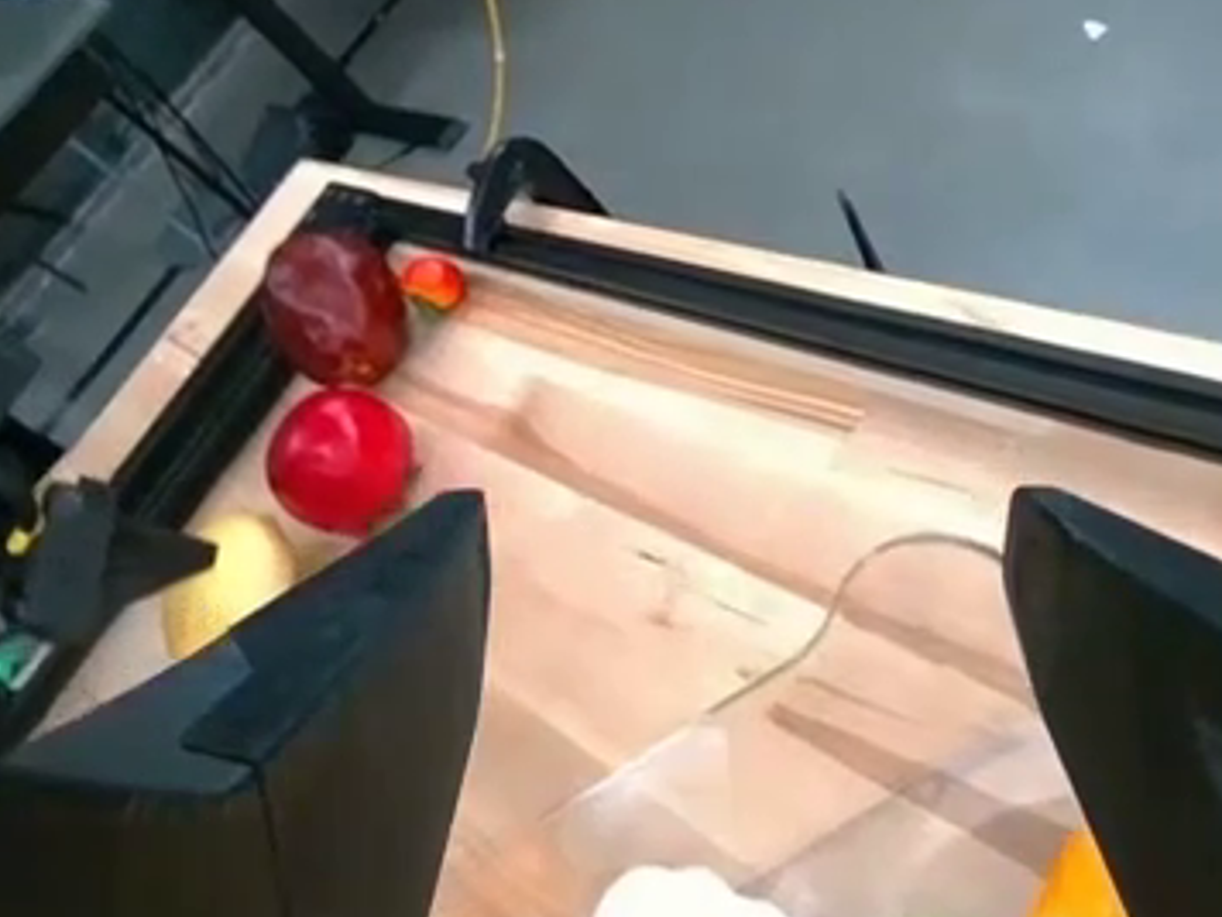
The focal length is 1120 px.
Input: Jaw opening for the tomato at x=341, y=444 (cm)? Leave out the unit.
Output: 6.7
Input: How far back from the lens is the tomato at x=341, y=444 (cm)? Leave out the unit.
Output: 53.2
